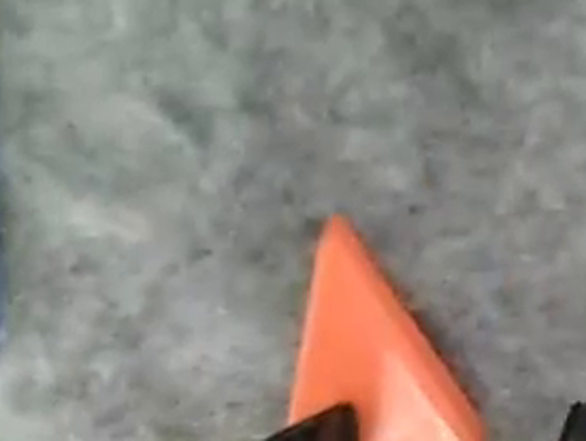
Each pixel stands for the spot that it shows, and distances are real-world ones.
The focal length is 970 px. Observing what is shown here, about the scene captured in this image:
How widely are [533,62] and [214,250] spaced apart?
4.4 centimetres

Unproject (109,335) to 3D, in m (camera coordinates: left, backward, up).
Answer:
(0.023, -0.125, -0.015)

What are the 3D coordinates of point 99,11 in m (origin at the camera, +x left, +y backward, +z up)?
(0.021, -0.109, 0.022)

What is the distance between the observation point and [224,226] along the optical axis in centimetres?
11.7

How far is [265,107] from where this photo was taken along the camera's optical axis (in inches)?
4.34

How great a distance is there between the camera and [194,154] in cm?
11.4

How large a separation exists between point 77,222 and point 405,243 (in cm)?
3.9

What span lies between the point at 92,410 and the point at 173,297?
0.021 metres

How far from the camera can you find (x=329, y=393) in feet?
0.396

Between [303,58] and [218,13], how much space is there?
0.010 m

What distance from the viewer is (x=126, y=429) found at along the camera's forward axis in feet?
0.429

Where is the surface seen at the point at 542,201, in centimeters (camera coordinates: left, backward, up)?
(-2.9, -11.0, 0.2)

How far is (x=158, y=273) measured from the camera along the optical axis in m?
0.121

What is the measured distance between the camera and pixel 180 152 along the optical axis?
0.114 meters

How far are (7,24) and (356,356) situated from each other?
0.055 metres

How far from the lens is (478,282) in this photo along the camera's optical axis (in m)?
0.115

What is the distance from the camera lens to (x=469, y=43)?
104 millimetres
